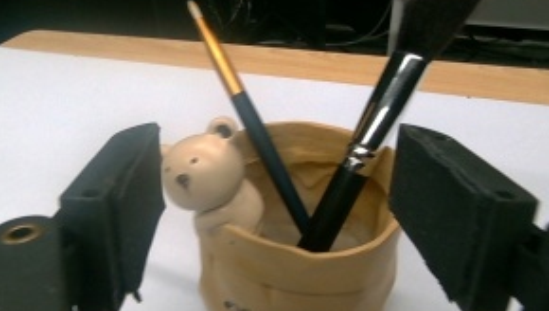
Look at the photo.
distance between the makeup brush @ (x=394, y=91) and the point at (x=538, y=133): 189 millimetres
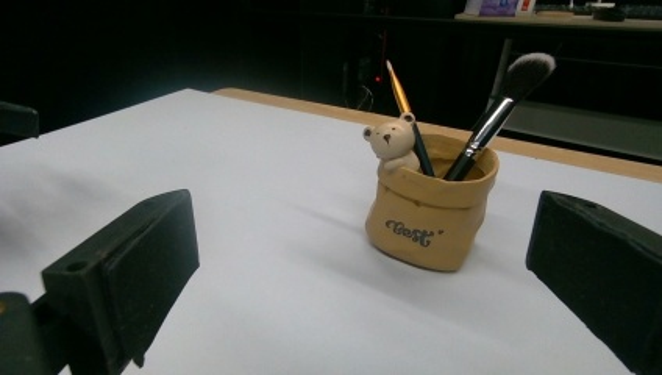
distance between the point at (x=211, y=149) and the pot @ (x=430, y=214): 307 millimetres
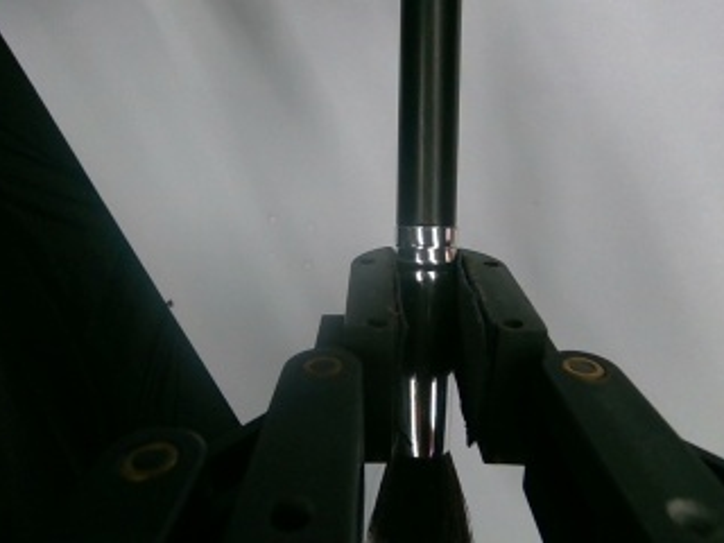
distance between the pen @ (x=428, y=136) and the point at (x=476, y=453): 159 millimetres
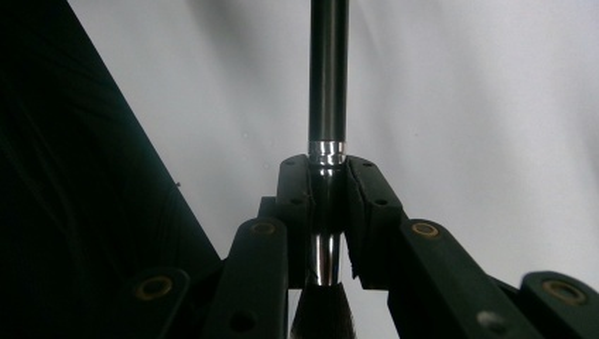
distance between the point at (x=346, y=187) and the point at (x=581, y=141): 176 millimetres
